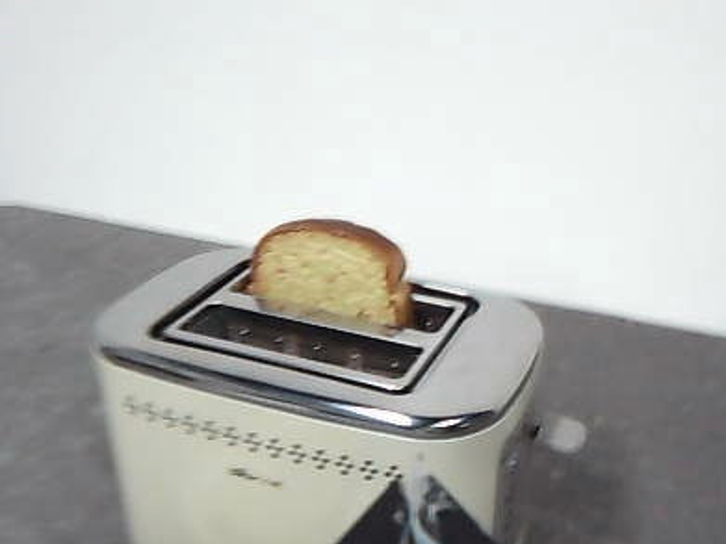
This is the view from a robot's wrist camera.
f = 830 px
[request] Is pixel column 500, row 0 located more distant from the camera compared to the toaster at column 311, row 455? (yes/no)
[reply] Yes
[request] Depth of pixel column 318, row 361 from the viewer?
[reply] 44.1 cm
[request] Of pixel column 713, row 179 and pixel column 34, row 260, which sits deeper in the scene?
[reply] Pixel column 34, row 260
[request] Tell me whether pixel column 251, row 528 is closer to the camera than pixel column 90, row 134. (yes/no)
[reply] Yes
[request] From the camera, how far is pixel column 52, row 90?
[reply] 101.4 cm
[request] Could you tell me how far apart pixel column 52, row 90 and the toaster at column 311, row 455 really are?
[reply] 74.2 cm
